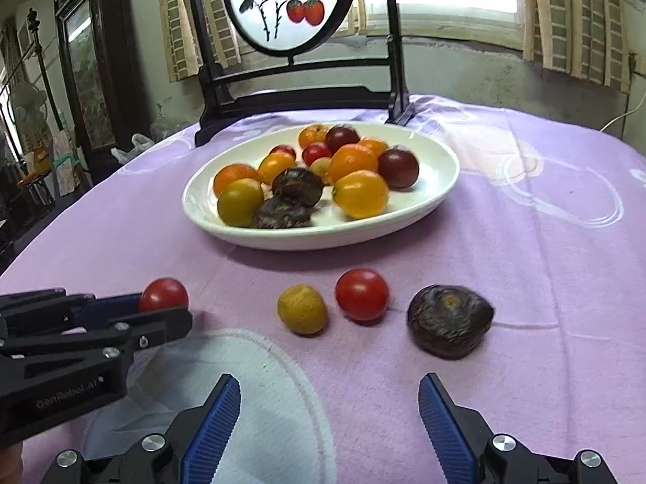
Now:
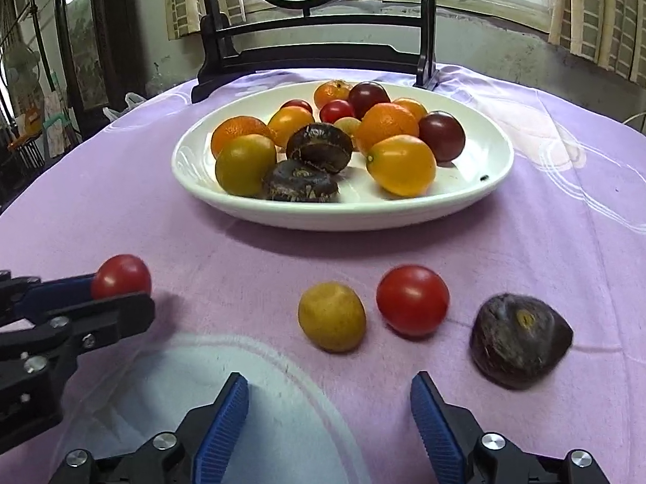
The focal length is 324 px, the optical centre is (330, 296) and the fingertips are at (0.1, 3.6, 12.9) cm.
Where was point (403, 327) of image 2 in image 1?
[354, 314]
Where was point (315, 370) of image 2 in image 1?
[290, 349]
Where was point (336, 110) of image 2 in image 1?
[314, 152]
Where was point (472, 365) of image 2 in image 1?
[412, 341]
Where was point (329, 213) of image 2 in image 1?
[302, 235]
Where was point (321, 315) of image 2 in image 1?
[291, 307]
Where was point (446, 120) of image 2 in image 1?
[402, 153]
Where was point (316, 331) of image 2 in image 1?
[289, 319]
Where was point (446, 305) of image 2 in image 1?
[387, 297]
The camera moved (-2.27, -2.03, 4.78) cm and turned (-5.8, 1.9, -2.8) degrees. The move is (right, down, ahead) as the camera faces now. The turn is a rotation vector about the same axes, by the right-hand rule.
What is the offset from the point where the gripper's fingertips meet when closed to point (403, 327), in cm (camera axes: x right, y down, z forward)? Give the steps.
Same point in image 1: (354, 314)
Lens distortion: small
Corrected for the turn = (354, 314) rotated by (5.8, -1.9, 2.8) degrees = (343, 282)
Shift in x = 343 - 403 = -60 px
Pixels from centre = 343 - 330 = 13 px
Depth = (focal length × move right - pixels from centre × move ahead) / shift = (324 × (-2.27) - 13 × 4.78) / (-60) = (-735.48 - 62.14) / (-60) = -797.62 / (-60) = 13.3 cm
Right of the camera = (x - centre x) × depth / focal length = (403 - 330) × 13.3 / 324 = 3.0 cm
Down from the camera = (y - centre y) × depth / focal length = (327 - 296) × 13.3 / 324 = 1.3 cm
From the fingertips = (right, down, depth) - fingertips = (3.0, 1.3, 13.3) - (0.1, 3.6, 12.9) = (2.9, -2.3, 0.4) cm
Would closing now pinch that exact spot? no
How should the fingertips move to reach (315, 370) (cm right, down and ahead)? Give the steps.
Same point in image 1: (290, 349)
Lens distortion: small
Corrected for the turn = (290, 349) rotated by (5.8, -1.9, 2.8) degrees = (278, 314)
Shift in y = 314 - 370 = -56 px
Pixels from centre = 314 - 296 = 18 px
Depth = (focal length × move down - pixels from centre × move ahead) / shift = (324 × (-2.03) - 18 × 4.78) / (-56) = (-657.72 - 86.04) / (-56) = -743.76 / (-56) = 13.3 cm
Right of the camera = (x - centre x) × depth / focal length = (315 - 330) × 13.3 / 324 = -0.6 cm
Down from the camera = (y - centre y) × depth / focal length = (370 - 296) × 13.3 / 324 = 3.0 cm
From the fingertips = (right, down, depth) - fingertips = (-0.6, 3.0, 13.3) - (0.1, 3.6, 12.9) = (-0.7, -0.6, 0.4) cm
Would closing now pinch that exact spot? maybe
